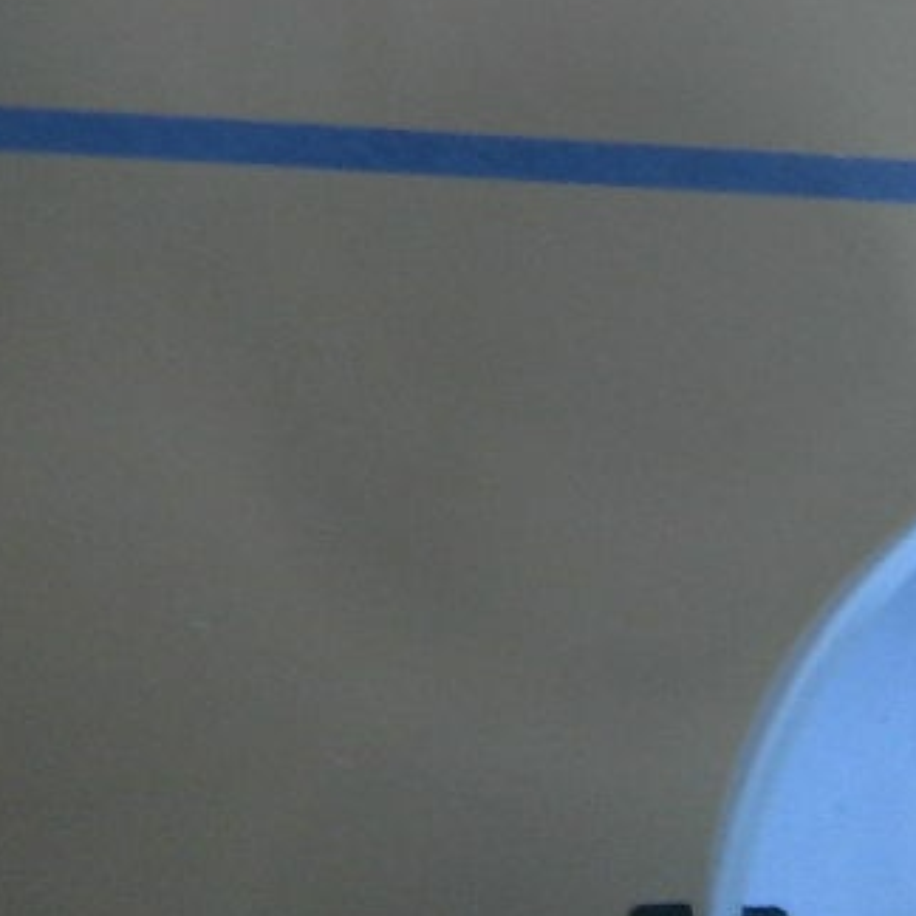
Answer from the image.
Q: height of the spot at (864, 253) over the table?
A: Its height is 0.0 inches.
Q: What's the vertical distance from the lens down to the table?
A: The camera is at 11.3 inches.
